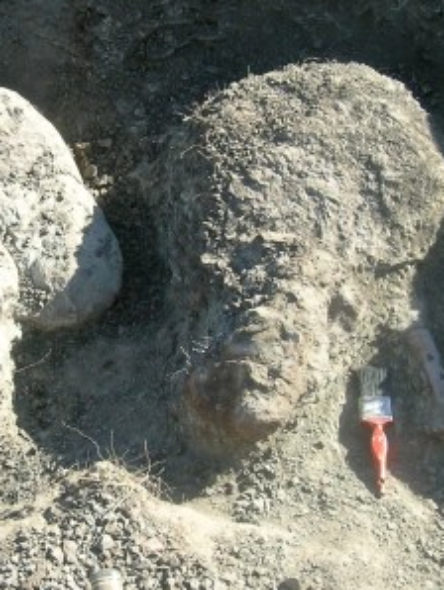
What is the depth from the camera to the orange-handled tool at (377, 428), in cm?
316.4
